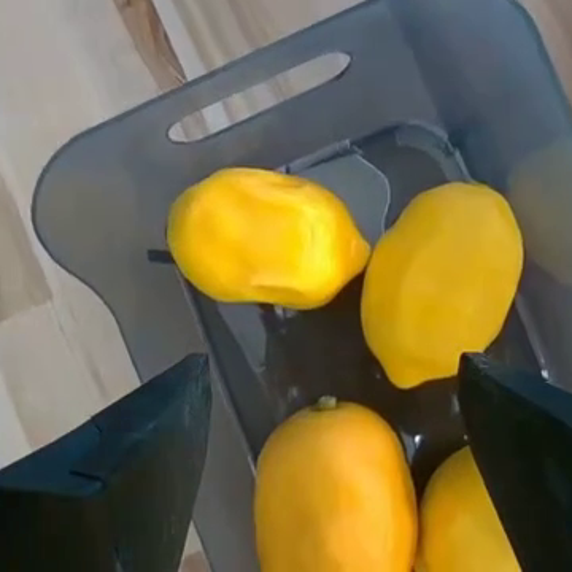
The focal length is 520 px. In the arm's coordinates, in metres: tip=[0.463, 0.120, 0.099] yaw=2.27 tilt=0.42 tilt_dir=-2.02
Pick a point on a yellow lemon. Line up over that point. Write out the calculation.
Yellow lemon: pixel (270, 247)
Where the gripper would land: (361, 345)
Gap right in the image ≈ -0.027 m
Gap up in the image ≈ 0.032 m
Image right, in the arm's axes = (cos(yaw), sin(yaw)) = (cos(2.27), sin(2.27)) = (-0.644, 0.765)
Image up, in the arm's axes = (-sin(yaw), cos(yaw)) = (-0.765, -0.644)
Move = gap right × image right + gap up × image up = -0.027 × (-0.644, 0.765) + 0.032 × (-0.765, -0.644) = (-0.007, -0.041) m
Target = tip + move = (0.463, 0.120) + (-0.007, -0.041) = (0.456, 0.079) m
Distance to move = √((-0.007)² + (-0.041)²) = 0.042 m
Lined up before moving (within 0.02 m)? 0.042 ≥ 0.02, so no
